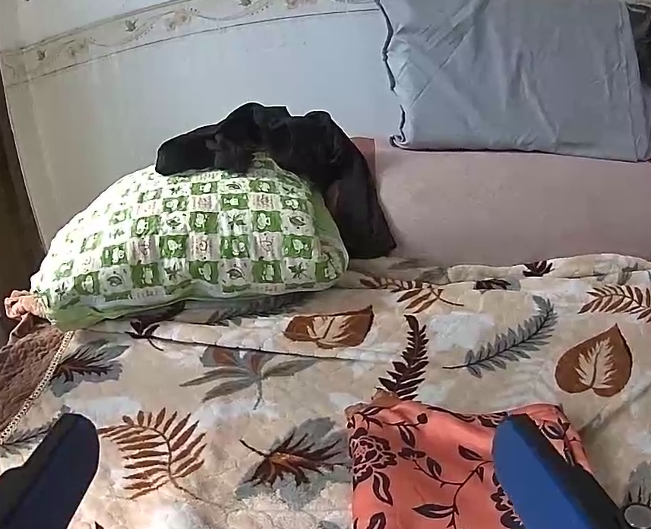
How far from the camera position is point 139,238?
0.689 m

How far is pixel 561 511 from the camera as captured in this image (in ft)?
0.260

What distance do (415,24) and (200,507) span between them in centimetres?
90.9

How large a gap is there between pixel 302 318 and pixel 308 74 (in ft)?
1.990

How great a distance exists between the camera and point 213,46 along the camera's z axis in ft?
3.304

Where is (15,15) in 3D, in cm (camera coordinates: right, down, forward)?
(-86.2, -72.7, 96.9)

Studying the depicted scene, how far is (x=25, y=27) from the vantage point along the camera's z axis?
99.2cm

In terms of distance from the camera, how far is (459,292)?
0.761 meters

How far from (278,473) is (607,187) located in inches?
31.56

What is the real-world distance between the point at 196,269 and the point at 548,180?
66.6cm

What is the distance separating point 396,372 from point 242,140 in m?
0.498

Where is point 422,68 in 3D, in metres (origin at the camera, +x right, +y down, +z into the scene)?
(0.200, -0.394, 0.870)

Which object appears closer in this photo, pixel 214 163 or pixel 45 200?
pixel 214 163

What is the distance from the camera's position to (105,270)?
66.8 cm

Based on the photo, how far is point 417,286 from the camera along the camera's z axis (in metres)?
0.812

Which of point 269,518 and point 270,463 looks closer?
point 269,518

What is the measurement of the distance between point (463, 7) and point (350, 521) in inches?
36.54

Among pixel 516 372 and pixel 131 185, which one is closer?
pixel 516 372

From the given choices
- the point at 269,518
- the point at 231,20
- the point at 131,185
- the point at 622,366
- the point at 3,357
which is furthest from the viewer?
the point at 231,20

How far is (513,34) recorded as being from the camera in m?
0.831

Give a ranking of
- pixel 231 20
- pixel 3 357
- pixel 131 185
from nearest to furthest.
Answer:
pixel 3 357, pixel 131 185, pixel 231 20

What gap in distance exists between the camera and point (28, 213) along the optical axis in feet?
3.716

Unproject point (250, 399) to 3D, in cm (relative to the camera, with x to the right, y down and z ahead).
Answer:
(-9.5, 17.2, 57.3)
